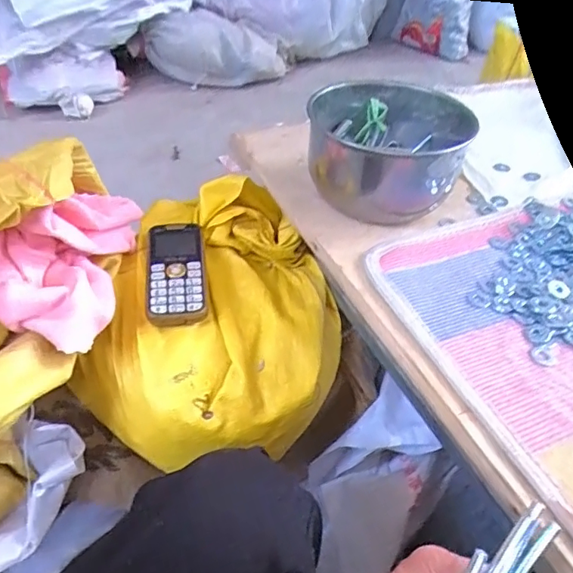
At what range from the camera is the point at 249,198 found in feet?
1.97

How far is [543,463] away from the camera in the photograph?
0.33m

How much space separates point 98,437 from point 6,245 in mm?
205

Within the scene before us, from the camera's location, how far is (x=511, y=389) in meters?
0.38

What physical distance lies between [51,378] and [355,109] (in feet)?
1.41

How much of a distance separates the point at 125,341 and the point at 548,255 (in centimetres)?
41.9

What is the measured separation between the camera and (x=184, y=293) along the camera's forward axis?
0.50 metres

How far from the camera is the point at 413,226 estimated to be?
525 millimetres

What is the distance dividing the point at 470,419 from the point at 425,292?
0.409 feet

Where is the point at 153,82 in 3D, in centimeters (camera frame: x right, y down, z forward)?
(-52.9, -81.0, 202.2)

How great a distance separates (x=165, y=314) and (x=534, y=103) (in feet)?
2.16

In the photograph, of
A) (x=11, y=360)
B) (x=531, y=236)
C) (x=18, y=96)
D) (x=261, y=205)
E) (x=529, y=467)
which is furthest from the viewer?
(x=18, y=96)

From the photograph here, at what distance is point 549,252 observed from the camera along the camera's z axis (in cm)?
50.1

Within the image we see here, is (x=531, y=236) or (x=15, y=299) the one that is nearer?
(x=15, y=299)

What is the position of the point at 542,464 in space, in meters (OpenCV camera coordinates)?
(0.167, 0.116, 0.333)

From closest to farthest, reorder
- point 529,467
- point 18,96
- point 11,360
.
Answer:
point 529,467 < point 11,360 < point 18,96

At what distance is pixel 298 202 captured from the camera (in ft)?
1.92

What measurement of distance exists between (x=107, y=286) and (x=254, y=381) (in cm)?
16.5

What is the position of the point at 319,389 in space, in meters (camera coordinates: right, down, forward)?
(0.033, 0.102, 0.506)

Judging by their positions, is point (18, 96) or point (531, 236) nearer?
point (531, 236)

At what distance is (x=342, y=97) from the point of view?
1.865ft

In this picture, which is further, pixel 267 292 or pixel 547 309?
pixel 267 292

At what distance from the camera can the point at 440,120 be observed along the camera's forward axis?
22.63 inches
